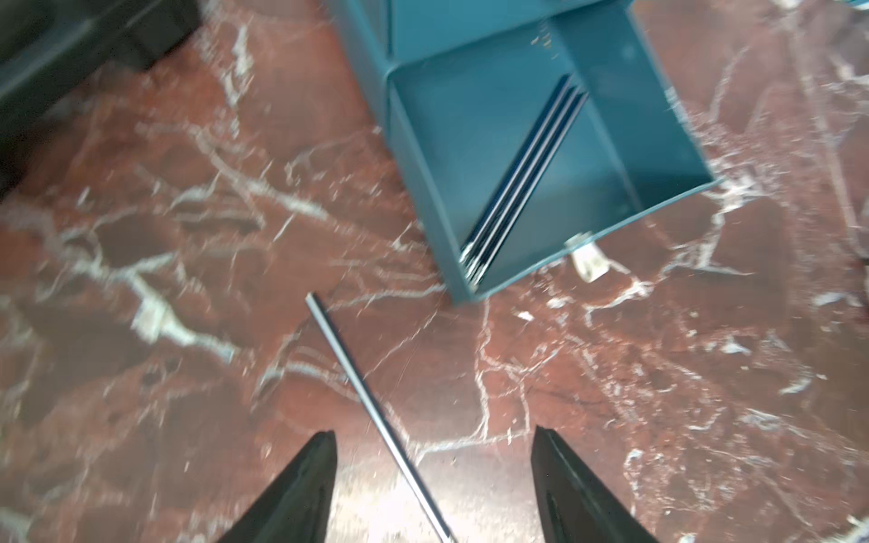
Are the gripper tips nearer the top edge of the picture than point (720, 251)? No.
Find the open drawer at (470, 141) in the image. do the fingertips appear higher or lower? Lower.
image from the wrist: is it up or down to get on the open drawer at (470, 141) Up.
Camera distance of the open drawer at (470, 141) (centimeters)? Roughly 24.3 centimeters.
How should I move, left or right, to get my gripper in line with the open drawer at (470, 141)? Right.
